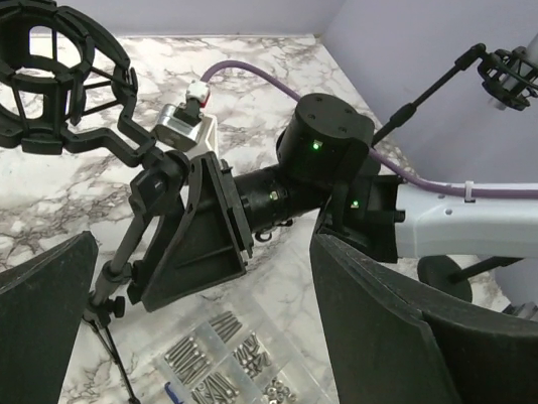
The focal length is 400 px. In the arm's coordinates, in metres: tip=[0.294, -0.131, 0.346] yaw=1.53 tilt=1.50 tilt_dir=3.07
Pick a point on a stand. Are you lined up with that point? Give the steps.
Stand: pixel (152, 186)
Going straight down, the gripper lands at: (89, 388)
Error right in the picture ≈ -0.019 m (measured parallel to the ground, though from here the point appears right of the landing spot)
Error up in the picture ≈ 0.040 m
Picture right, in the arm's axes = (cos(yaw), sin(yaw)) = (cos(1.53), sin(1.53)) = (0.041, 0.999)
Picture up, in the arm's axes = (-sin(yaw), cos(yaw)) = (-0.999, 0.041)
Move = error right × picture right + error up × picture up = -0.019 × (0.041, 0.999) + 0.040 × (-0.999, 0.041) = (-0.041, -0.017) m
New position = tip + move = (0.294, -0.131) + (-0.041, -0.017) = (0.253, -0.148) m
Length of the move = √((-0.041)² + (-0.017)²) = 0.044 m
Lined up (within 0.02 m)? 0.044 ≥ 0.02, so no
